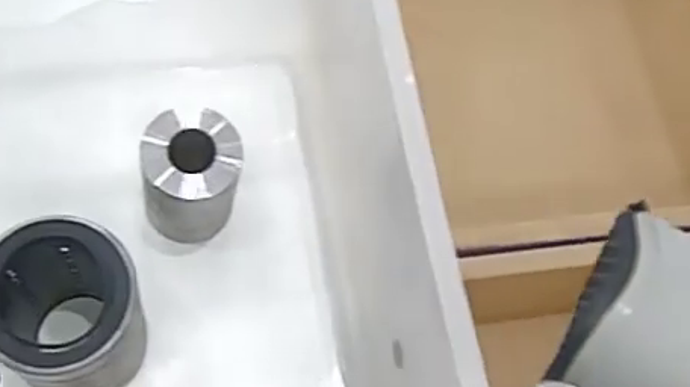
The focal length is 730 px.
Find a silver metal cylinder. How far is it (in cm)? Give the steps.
Position in the image: (188, 157)
Endpoints: (141, 175), (239, 175)
Span in the image = 239 - 141 = 98 px
True span: about 3.5 cm
Depth = focal length * true span / span in the image = 730 * 3.5 / 98 = 26.1 cm
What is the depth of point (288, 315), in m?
0.299
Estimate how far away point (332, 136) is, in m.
0.307
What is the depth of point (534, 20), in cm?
36.1
